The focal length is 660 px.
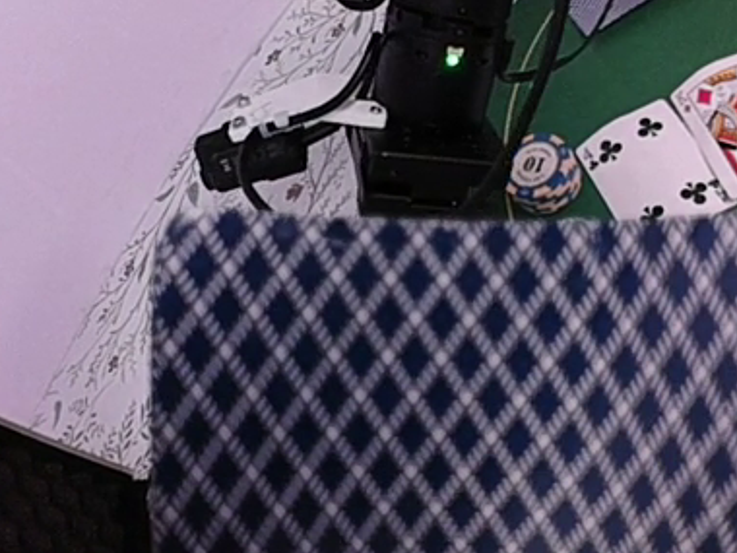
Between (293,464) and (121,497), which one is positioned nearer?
(293,464)

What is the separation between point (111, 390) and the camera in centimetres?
52.7

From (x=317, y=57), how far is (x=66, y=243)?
0.283 metres

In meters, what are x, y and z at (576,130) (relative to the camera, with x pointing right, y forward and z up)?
(0.122, 0.368, 0.085)

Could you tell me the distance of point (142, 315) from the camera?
1.781 feet

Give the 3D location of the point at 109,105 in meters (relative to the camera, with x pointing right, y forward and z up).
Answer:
(-0.235, 0.550, 0.149)

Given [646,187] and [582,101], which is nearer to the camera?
[646,187]

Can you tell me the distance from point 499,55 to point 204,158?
0.144 metres

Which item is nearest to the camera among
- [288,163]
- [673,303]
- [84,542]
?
[673,303]

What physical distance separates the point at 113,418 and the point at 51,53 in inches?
12.08

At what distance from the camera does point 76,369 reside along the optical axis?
57.1 cm

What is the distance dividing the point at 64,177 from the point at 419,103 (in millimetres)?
394

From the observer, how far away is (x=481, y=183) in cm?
28.8

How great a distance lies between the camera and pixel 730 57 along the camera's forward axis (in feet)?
1.052

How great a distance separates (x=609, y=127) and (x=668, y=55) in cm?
6.2

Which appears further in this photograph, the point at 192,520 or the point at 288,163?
the point at 288,163

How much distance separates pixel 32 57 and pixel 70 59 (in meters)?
0.035

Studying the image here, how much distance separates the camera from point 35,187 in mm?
530

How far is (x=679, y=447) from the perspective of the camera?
0.045m

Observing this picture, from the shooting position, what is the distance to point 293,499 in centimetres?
5.1

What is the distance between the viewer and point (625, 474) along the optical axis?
0.152 feet

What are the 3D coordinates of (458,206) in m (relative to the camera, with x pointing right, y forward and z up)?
(0.041, 0.296, 0.032)

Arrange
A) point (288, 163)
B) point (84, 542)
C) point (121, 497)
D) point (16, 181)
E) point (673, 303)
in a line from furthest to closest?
1. point (16, 181)
2. point (121, 497)
3. point (84, 542)
4. point (288, 163)
5. point (673, 303)
